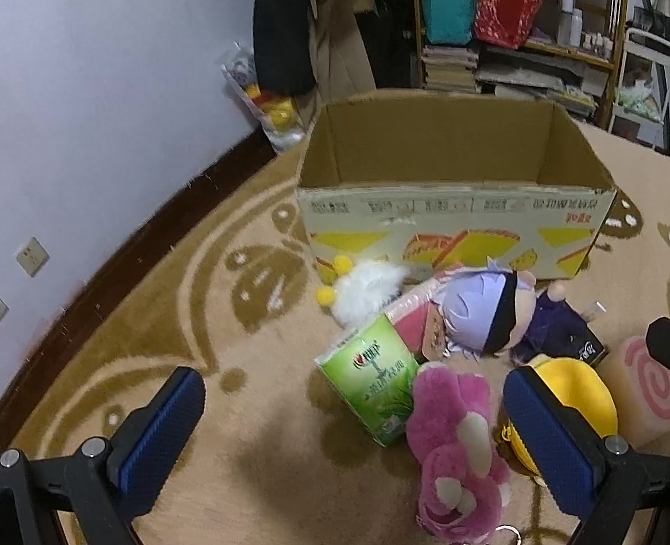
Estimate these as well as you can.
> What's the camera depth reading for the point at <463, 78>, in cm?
Approx. 100.8cm
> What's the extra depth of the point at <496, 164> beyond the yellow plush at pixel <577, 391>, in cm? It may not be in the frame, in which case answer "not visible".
Approx. 16.3cm
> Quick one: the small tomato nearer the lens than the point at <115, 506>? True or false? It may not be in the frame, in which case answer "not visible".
not visible
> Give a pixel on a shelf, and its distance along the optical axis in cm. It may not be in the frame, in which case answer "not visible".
<570, 55>, 77.1cm
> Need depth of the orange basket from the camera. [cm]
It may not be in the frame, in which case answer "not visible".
not visible
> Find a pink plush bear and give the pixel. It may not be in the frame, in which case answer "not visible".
<454, 456>
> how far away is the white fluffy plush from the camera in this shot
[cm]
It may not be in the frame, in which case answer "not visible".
Approx. 26.5cm
